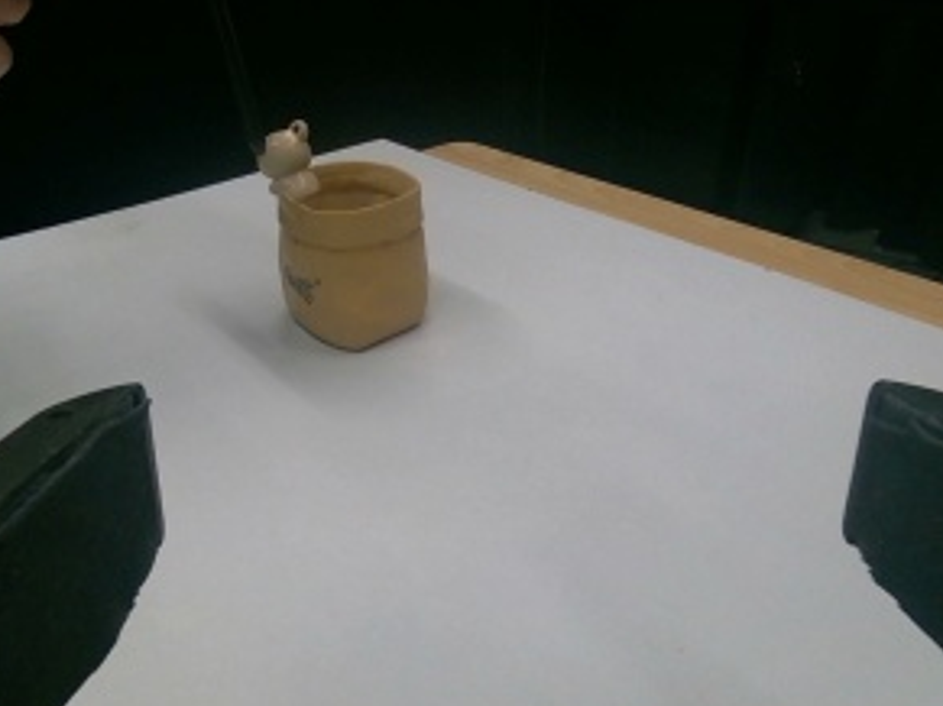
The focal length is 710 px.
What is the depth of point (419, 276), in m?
0.371
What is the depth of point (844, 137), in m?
1.902
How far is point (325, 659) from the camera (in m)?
0.219
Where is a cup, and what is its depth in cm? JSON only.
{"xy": [354, 257], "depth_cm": 34.1}
